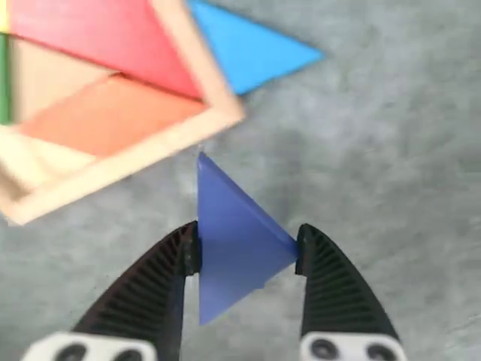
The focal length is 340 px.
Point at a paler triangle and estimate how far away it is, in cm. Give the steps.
Pixel: (252, 46)
Edges: (230, 86), (256, 24)
Apparent size = √((256 - 230)² + (86 - 24)²) = 67 px
Physical size ≈ 2.3 cm
Depth = focal length × physical size / apparent size = 340 × 2.3 / 67 = 11.7 cm
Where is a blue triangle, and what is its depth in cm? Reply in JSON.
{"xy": [225, 218], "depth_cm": 11.3}
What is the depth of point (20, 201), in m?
0.152
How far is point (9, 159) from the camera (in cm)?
15.0
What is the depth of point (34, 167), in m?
0.151
